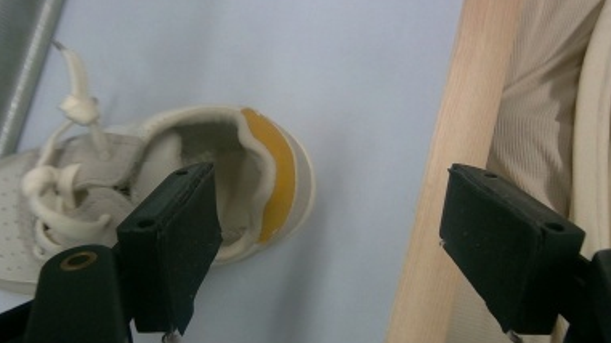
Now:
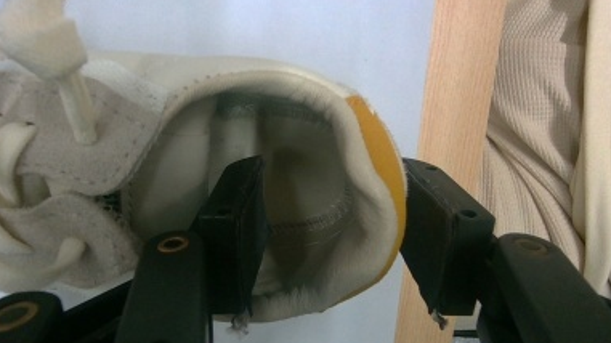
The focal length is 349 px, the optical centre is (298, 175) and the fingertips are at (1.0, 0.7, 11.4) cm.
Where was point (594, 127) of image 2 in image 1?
[581, 185]
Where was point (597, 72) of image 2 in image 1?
[583, 143]
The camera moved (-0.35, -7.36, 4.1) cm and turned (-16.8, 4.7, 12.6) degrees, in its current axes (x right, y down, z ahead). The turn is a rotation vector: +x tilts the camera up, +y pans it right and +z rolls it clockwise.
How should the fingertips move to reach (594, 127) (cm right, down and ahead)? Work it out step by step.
In image 1: (581, 185)
Lens distortion: small
With the camera's turn undone = (581, 185) rotated by (16.8, -4.7, -12.6) degrees = (536, 24)
Parallax in y = 24 - 127 = -103 px
Pixels from centre = 24 - 175 = -151 px
Depth = (focal length · move down - pixels from centre · move ahead) / parallax = (349 · (-7.36) - (-151) · 4.1) / (-103) = (-2568.64 - (-619.1)) / (-103) = -1949.54 / (-103) = 18.9 cm
Right of the camera ≈ 16.2 cm
Down from the camera ≈ -2.6 cm
Offset = (right, down, depth) - fingertips = (16.2, -2.6, 18.9) - (1.0, 0.7, 11.4) = (15.2, -3.3, 7.5) cm
Between the fingers? no
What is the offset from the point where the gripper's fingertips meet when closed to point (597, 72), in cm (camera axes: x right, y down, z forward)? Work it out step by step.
In image 1: (583, 143)
Lens distortion: small
With the camera's turn undone = (583, 143) rotated by (16.8, -4.7, -12.6) degrees = (538, -23)
Parallax in y = -23 - 72 = -95 px
Pixels from centre = -23 - 175 = -198 px
Depth = (focal length · move down - pixels from centre · move ahead) / parallax = (349 · (-7.36) - (-198) · 4.1) / (-95) = (-2568.64 - (-811.8)) / (-95) = -1756.84 / (-95) = 18.5 cm
Right of the camera ≈ 16.0 cm
Down from the camera ≈ -5.5 cm
Offset = (right, down, depth) - fingertips = (16.0, -5.5, 18.5) - (1.0, 0.7, 11.4) = (15.0, -6.2, 7.1) cm
Between the fingers? no
